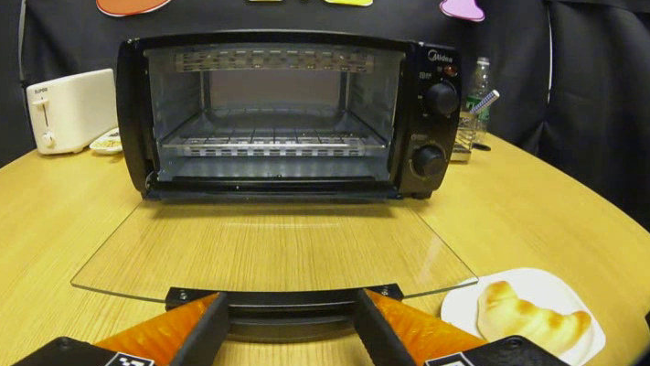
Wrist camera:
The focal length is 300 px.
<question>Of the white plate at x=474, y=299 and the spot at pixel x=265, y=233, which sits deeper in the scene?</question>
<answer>the spot at pixel x=265, y=233</answer>
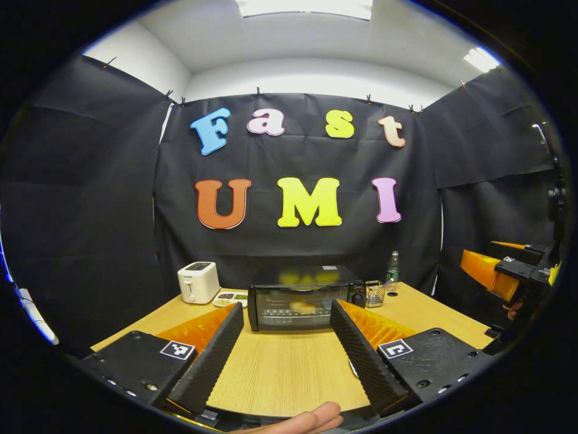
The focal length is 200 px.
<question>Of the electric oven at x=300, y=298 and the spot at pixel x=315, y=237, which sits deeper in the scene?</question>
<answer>the spot at pixel x=315, y=237</answer>
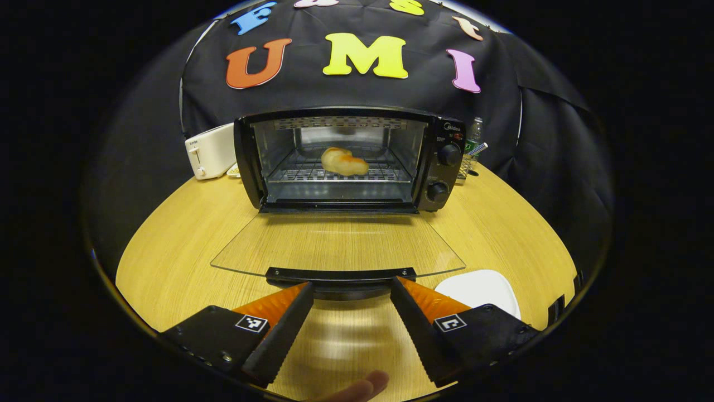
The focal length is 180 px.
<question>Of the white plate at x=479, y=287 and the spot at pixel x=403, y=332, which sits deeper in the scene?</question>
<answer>the white plate at x=479, y=287</answer>
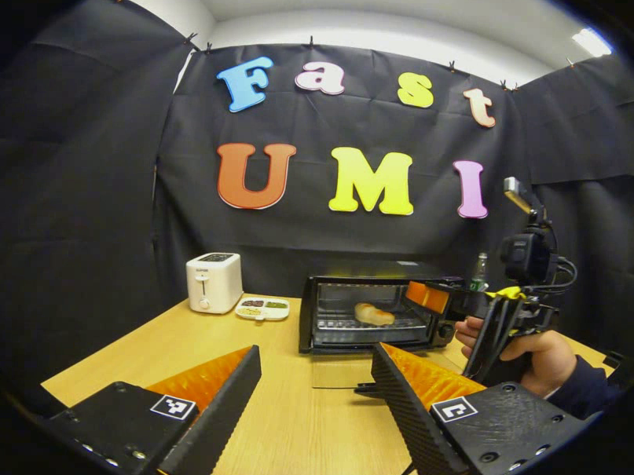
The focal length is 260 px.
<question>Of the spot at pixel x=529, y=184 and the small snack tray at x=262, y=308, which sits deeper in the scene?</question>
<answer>the spot at pixel x=529, y=184</answer>
